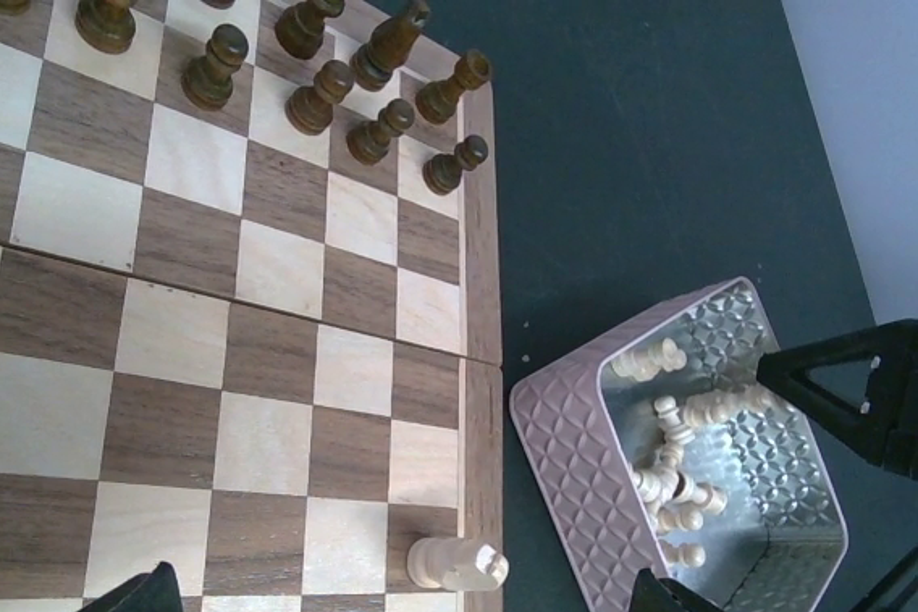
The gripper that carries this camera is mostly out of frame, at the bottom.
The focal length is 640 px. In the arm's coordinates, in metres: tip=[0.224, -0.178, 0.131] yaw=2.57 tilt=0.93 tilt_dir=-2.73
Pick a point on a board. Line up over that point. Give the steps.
Board: pixel (194, 339)
Spot straight below the gripper: (193, 592)
Error right in the image ≈ -0.008 m
Error up in the image ≈ 0.072 m
Image right, in the arm's axes = (cos(yaw), sin(yaw)) = (cos(2.57), sin(2.57)) = (-0.841, 0.541)
Image up, in the arm's axes = (-sin(yaw), cos(yaw)) = (-0.541, -0.841)
Move = error right × image right + error up × image up = -0.008 × (-0.841, 0.541) + 0.072 × (-0.541, -0.841) = (-0.032, -0.065) m
Target = tip + move = (0.224, -0.178) + (-0.032, -0.065) = (0.192, -0.243) m
Length of the move = √((-0.032)² + (-0.065)²) = 0.072 m
Lined up before moving (within 0.02 m)? 0.072 ≥ 0.02, so no
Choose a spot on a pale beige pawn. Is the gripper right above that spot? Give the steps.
Pale beige pawn: pixel (442, 564)
Spot straight below the gripper: (193, 592)
Error right in the image ≈ 0.071 m
Error up in the image ≈ 0.009 m
Image right, in the arm's axes = (cos(yaw), sin(yaw)) = (cos(2.57), sin(2.57)) = (-0.841, 0.541)
Image up, in the arm's axes = (-sin(yaw), cos(yaw)) = (-0.541, -0.841)
Move = error right × image right + error up × image up = 0.071 × (-0.841, 0.541) + 0.009 × (-0.541, -0.841) = (-0.065, 0.031) m
Target = tip + move = (0.224, -0.178) + (-0.065, 0.031) = (0.159, -0.147) m
Length of the move = √((-0.065)² + 0.031²) = 0.072 m
Lined up (within 0.02 m)? 0.072 ≥ 0.02, so no
